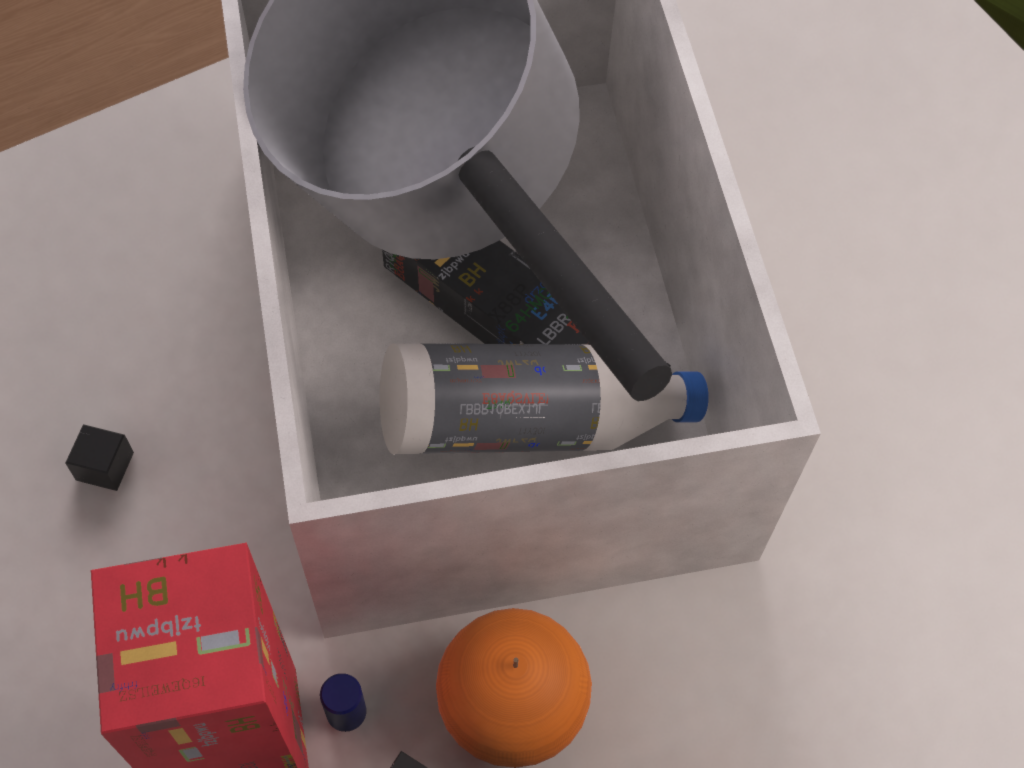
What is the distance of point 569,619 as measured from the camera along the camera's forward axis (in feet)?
2.655

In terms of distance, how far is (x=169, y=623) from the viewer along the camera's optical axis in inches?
23.74

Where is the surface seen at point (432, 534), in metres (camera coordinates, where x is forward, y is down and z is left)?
(0.696, 0.075, 0.040)

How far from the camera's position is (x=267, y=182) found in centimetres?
81.3

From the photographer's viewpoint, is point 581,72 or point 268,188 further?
point 581,72

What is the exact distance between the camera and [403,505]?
0.658 metres

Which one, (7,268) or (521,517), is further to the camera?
(7,268)

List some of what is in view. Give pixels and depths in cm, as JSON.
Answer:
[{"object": "bottle", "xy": [518, 399], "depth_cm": 75.2}, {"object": "cube", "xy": [99, 457], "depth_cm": 82.3}]

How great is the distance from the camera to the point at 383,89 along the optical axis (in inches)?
33.52

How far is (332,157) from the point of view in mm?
849

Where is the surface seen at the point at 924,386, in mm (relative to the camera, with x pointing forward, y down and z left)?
(888, 2, -263)

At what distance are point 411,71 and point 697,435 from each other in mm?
285

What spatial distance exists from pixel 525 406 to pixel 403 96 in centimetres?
22.0

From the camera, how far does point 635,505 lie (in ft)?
2.346

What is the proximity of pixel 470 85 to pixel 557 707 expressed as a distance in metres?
0.367

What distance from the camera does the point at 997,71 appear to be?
1.015 meters

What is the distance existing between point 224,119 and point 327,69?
0.162m
